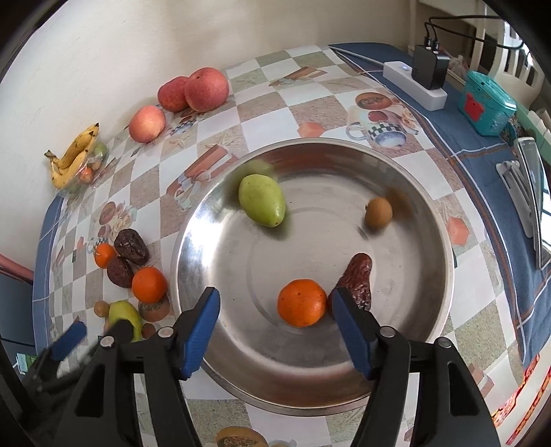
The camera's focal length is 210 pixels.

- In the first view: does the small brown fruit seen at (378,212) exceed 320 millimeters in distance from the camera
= Nope.
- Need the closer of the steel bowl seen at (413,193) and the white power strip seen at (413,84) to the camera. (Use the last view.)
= steel bowl
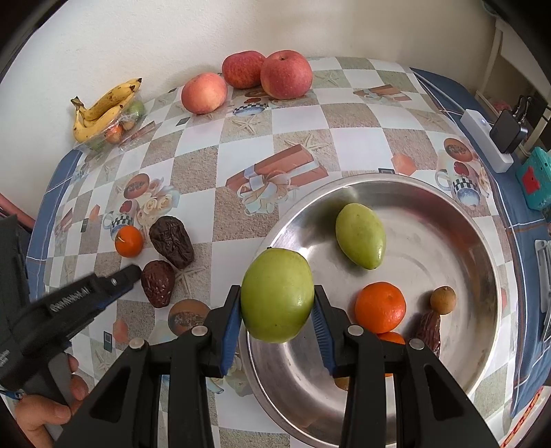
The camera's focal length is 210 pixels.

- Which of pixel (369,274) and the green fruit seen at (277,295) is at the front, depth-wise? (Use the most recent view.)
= green fruit seen at (277,295)
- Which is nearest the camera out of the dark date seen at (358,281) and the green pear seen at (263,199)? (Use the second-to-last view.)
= dark date
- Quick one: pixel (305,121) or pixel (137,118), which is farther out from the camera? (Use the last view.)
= pixel (137,118)
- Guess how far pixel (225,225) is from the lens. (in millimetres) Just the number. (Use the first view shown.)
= 206
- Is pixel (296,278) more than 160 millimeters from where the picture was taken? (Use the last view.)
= Nope.
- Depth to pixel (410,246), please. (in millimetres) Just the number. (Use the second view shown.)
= 166
